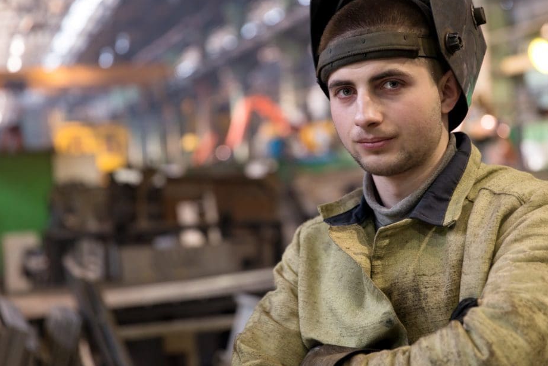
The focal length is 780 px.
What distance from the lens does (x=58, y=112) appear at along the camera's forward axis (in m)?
26.5

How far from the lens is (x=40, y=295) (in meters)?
7.22

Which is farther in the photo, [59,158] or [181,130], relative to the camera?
[181,130]

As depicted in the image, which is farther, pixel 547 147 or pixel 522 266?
pixel 547 147

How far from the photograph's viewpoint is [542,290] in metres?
1.39

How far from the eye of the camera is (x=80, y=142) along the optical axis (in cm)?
1991

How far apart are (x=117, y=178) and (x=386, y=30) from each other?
7.09 m

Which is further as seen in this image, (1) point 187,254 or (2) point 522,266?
(1) point 187,254

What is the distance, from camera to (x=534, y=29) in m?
12.1

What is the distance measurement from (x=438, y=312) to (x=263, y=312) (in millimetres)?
474

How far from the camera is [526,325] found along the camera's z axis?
1346 millimetres

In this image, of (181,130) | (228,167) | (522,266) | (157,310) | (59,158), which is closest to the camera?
(522,266)

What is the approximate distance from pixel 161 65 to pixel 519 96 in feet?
34.0

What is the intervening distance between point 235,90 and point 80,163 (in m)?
12.0

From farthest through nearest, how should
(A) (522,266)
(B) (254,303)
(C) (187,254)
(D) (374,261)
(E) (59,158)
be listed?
(E) (59,158) > (C) (187,254) > (B) (254,303) > (D) (374,261) > (A) (522,266)

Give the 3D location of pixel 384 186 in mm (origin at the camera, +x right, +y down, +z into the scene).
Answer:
(248, 7, 1752)

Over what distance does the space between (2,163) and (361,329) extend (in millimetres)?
8872

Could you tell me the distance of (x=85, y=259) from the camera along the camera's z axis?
8.18m

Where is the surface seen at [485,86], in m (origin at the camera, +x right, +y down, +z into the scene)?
(3.55, -1.61, 13.03)

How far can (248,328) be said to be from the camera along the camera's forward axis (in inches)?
74.8

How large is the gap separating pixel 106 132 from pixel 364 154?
61.7 feet

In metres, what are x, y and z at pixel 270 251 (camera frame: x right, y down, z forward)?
(-0.04, 0.68, 7.83)

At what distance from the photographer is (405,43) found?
5.33ft
